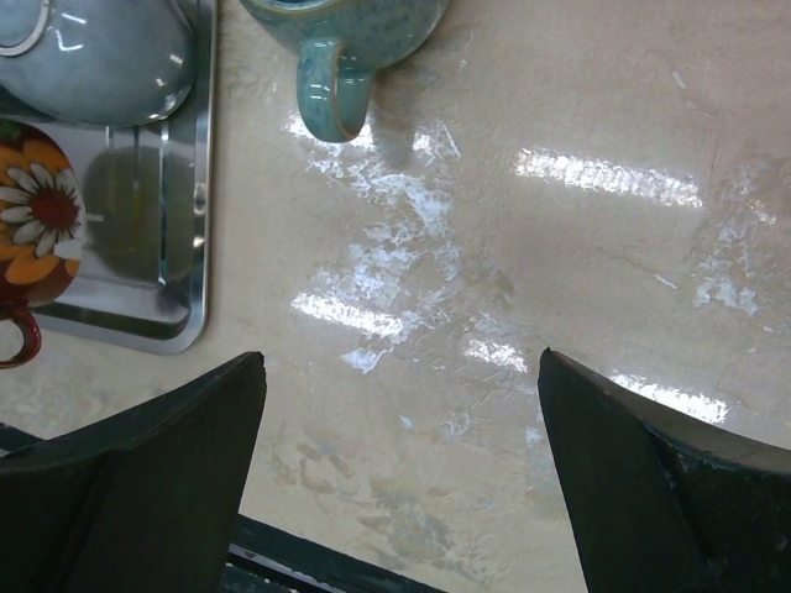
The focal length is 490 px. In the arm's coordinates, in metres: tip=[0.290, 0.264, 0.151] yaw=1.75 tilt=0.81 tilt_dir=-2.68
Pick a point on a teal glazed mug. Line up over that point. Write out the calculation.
Teal glazed mug: at (344, 40)
Spot straight below the gripper: (471, 310)
Offset right in the image ≈ -0.044 m
Offset up in the image ≈ 0.125 m
Image right, in the arm's axes = (cos(yaw), sin(yaw)) = (cos(1.75), sin(1.75)) = (-0.178, 0.984)
Image up, in the arm's axes = (-sin(yaw), cos(yaw)) = (-0.984, -0.178)
Move = offset right · image right + offset up · image up = -0.044 · (-0.178, 0.984) + 0.125 · (-0.984, -0.178) = (-0.115, -0.066) m
Goal = tip + move = (0.290, 0.264) + (-0.115, -0.066) = (0.175, 0.198) m
Distance to move = √((-0.115)² + (-0.066)²) = 0.133 m
Lined up before moving (within 0.02 m)? 0.133 ≥ 0.02, so no
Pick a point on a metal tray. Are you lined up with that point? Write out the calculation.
Metal tray: at (139, 293)
Spot straight below the gripper: (471, 310)
Offset right in the image ≈ -0.235 m
Offset up in the image ≈ 0.005 m
Image right, in the arm's axes = (cos(yaw), sin(yaw)) = (cos(1.75), sin(1.75)) = (-0.178, 0.984)
Image up, in the arm's axes = (-sin(yaw), cos(yaw)) = (-0.984, -0.178)
Move = offset right · image right + offset up · image up = -0.235 · (-0.178, 0.984) + 0.005 · (-0.984, -0.178) = (0.037, -0.232) m
Goal = tip + move = (0.290, 0.264) + (0.037, -0.232) = (0.327, 0.032) m
Distance to move = √(0.037² + (-0.232)²) = 0.235 m
Lined up (within 0.02 m)? 0.235 ≥ 0.02, so no
